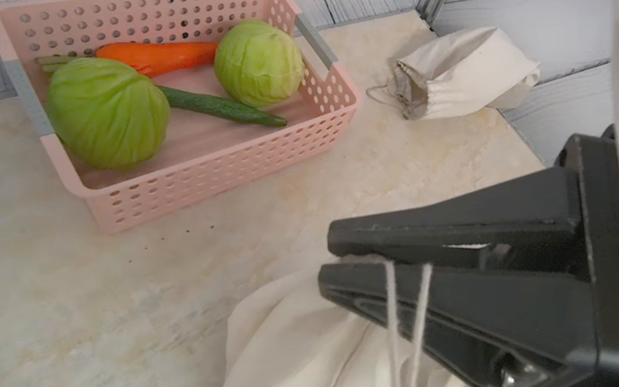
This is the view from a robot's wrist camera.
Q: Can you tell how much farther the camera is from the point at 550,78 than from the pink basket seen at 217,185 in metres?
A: 0.169 m
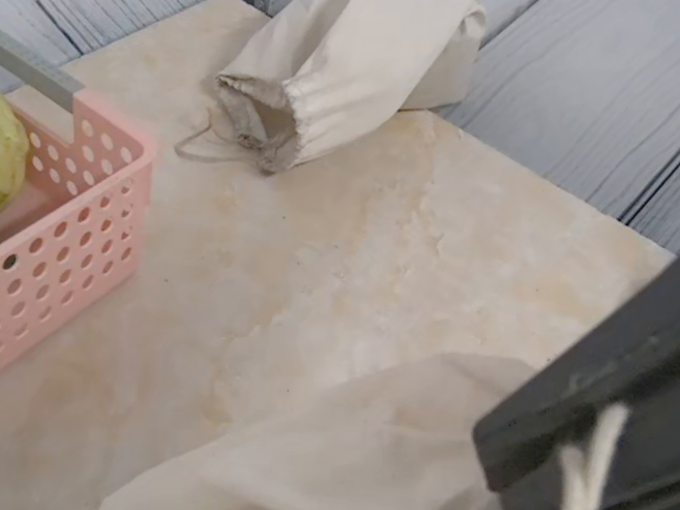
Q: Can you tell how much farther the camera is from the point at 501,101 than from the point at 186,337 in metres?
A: 0.252 m
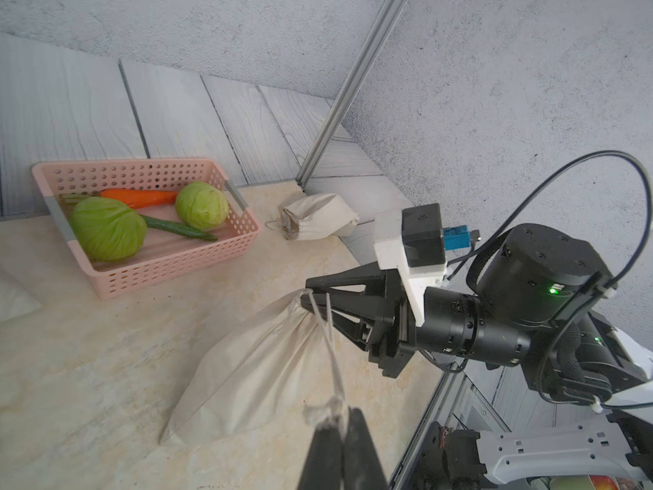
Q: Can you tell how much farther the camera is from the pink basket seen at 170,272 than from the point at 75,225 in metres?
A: 0.074 m
